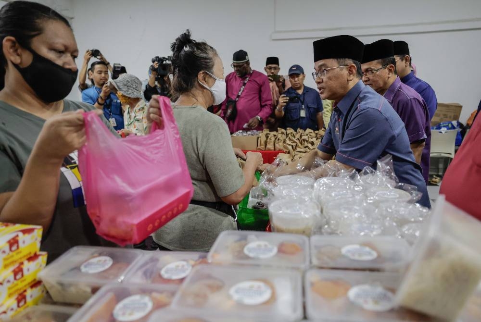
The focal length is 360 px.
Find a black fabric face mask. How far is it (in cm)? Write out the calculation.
Pixel: (47, 78)
Opposite edges: (13, 64), (70, 90)
Span in pixels = √((70 - 13)² + (90 - 64)²) = 63 px
Real span ≈ 14.2 cm
Distance = focal length · real span / span in pixels = 360 · 14.2 / 63 = 81.1 cm
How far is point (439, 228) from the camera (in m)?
0.486
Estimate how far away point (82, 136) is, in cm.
65.3
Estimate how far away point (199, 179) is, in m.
1.120
